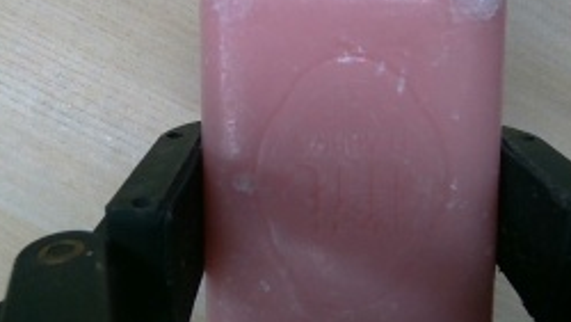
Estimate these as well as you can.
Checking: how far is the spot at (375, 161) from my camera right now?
approx. 3.2 inches

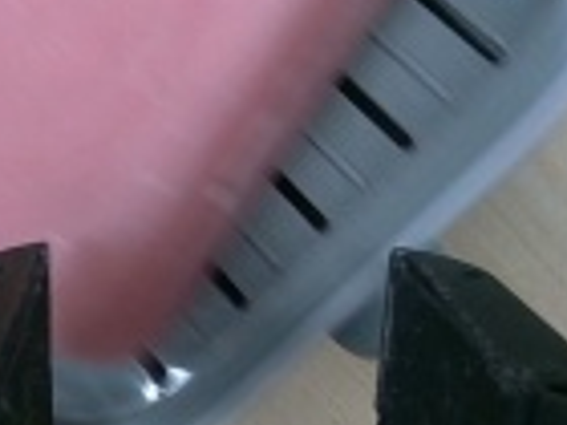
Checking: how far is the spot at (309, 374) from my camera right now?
approx. 7.0 inches

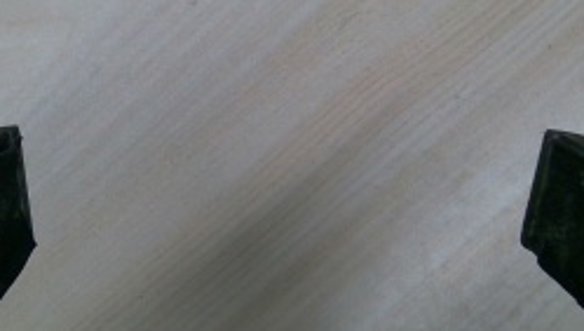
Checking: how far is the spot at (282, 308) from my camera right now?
approx. 5.9 inches

